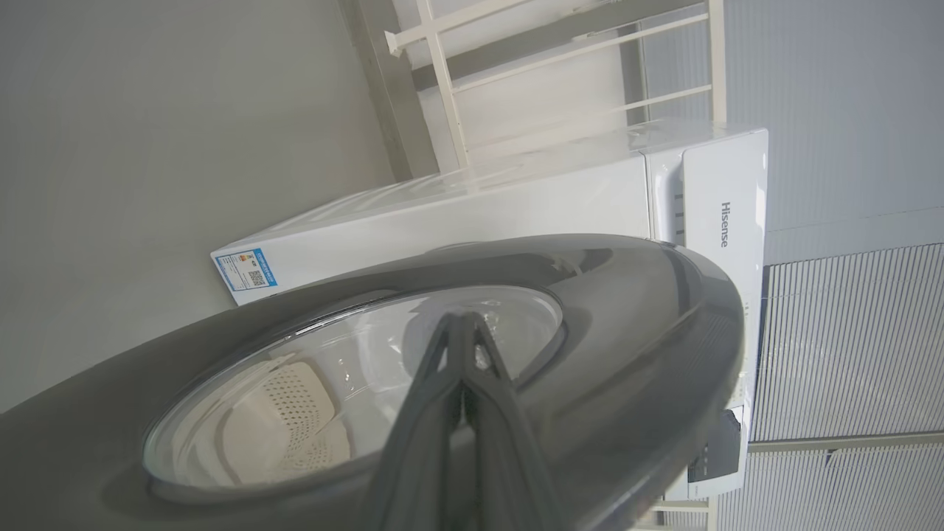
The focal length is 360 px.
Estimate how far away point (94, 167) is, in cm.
44.7
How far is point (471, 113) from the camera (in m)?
1.061
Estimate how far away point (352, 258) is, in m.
0.516
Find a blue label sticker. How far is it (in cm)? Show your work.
Position in the image: (244, 266)
Edge pixels: (241, 251), (250, 288)
Size in pixels = sqrt((250 - 241)**2 + (288 - 251)**2) = 38 px
Actual size ~ 6.3 cm
Depth = focal length * actual size / size in pixels = 360 * 6.3 / 38 = 59.7 cm
